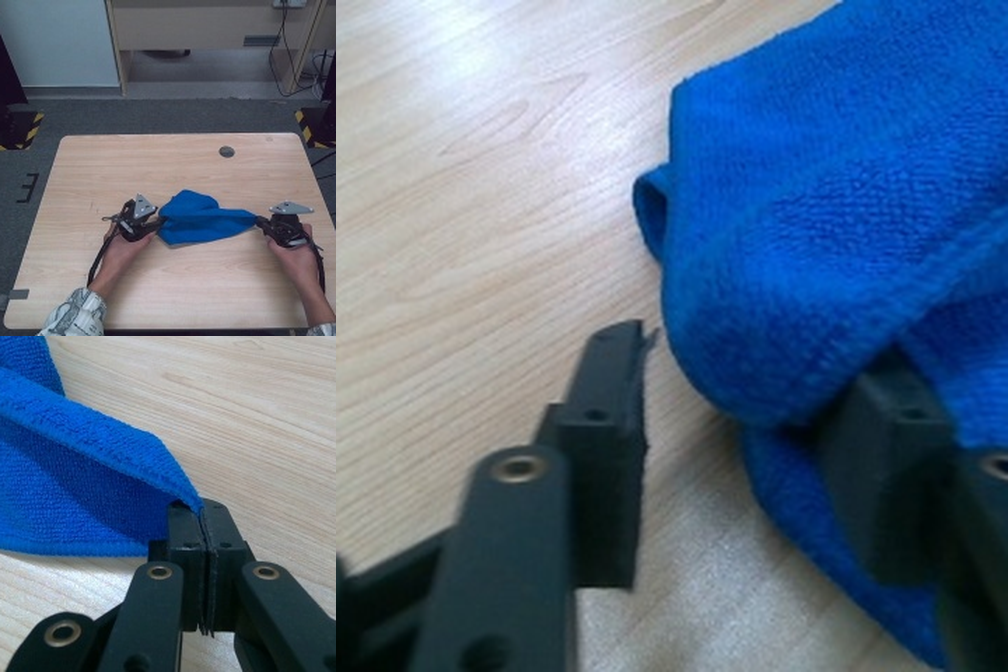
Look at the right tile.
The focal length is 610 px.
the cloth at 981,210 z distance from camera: 9 centimeters
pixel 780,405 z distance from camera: 9 centimeters
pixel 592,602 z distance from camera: 11 centimeters
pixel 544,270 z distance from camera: 16 centimeters
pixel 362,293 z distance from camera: 16 centimeters
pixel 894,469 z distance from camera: 7 centimeters
